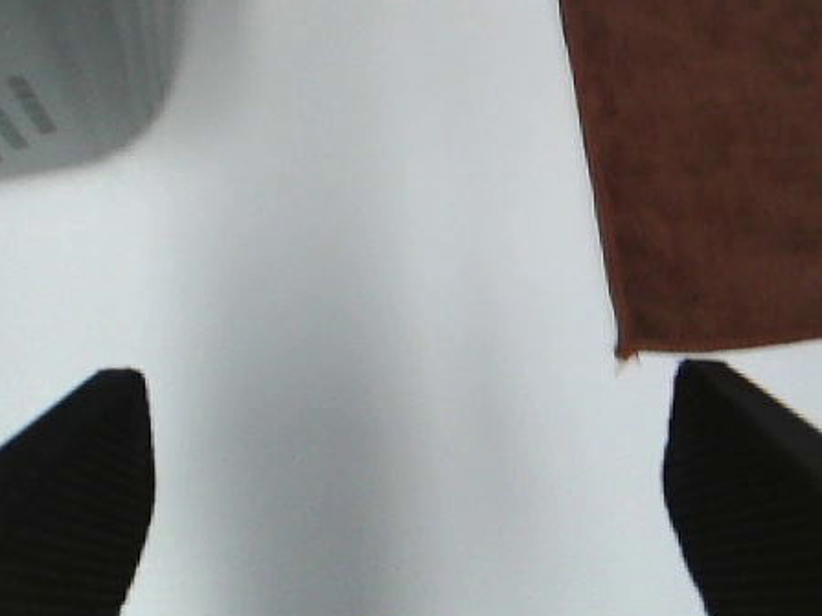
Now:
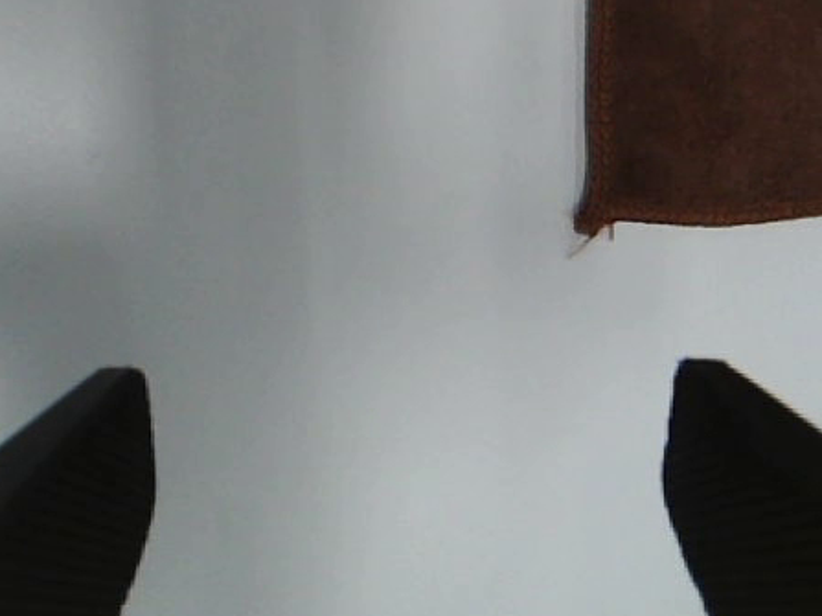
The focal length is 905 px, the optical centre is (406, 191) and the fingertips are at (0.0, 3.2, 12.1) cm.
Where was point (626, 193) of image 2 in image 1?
[641, 335]
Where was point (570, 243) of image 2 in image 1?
[614, 367]
